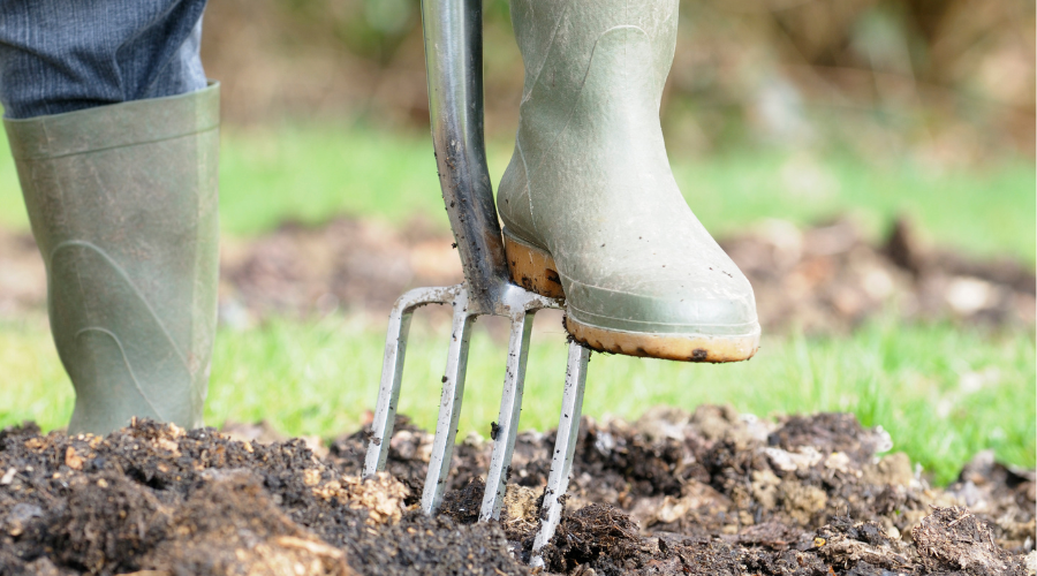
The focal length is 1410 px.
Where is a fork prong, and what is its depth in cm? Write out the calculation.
Pixel: (449, 406)
Endpoints: (431, 512), (466, 293)
Apparent size = sqrt((466 - 431)^2 + (512 - 293)^2) = 222 px
Real size: about 18.1 cm
Depth = focal length * real size / apparent size = 1410 * 18.1 / 222 = 115.0 cm
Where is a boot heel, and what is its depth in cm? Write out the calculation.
Pixel: (532, 267)
Endpoints: (504, 230), (561, 297)
Apparent size = sqrt((561 - 504)^2 + (297 - 230)^2) = 88 px
Real size: about 7.2 cm
Depth = focal length * real size / apparent size = 1410 * 7.2 / 88 = 115.4 cm
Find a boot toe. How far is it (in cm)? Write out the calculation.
Pixel: (666, 317)
Endpoints: (567, 310), (758, 324)
Apparent size = sqrt((758 - 567)^2 + (324 - 310)^2) = 192 px
Real size: about 14.1 cm
Depth = focal length * real size / apparent size = 1410 * 14.1 / 192 = 103.5 cm
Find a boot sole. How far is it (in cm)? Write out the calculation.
Pixel: (614, 340)
Endpoints: (508, 268), (748, 358)
Apparent size = sqrt((748 - 508)^2 + (358 - 268)^2) = 256 px
Real size: about 19.0 cm
Depth = focal length * real size / apparent size = 1410 * 19.0 / 256 = 104.6 cm
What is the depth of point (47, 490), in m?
1.011
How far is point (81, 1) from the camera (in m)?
1.193
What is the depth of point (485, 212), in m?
1.165
